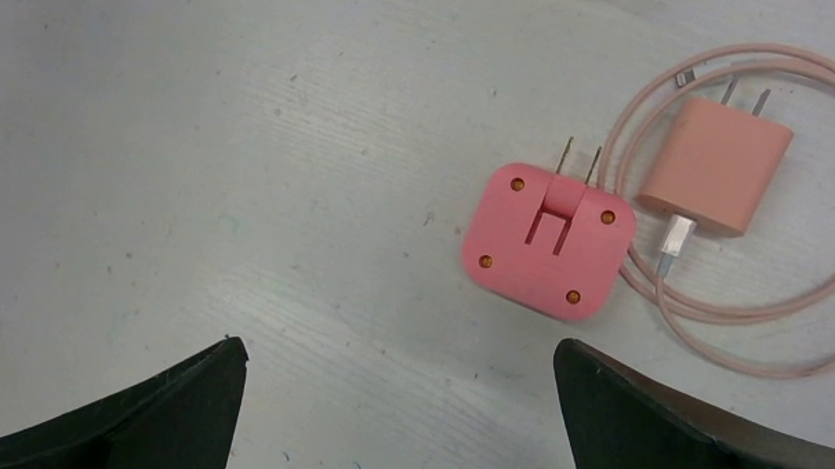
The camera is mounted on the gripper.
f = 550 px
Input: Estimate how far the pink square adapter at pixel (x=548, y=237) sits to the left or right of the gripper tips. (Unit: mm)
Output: right: 62
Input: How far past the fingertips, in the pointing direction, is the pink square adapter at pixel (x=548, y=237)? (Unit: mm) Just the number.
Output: 81
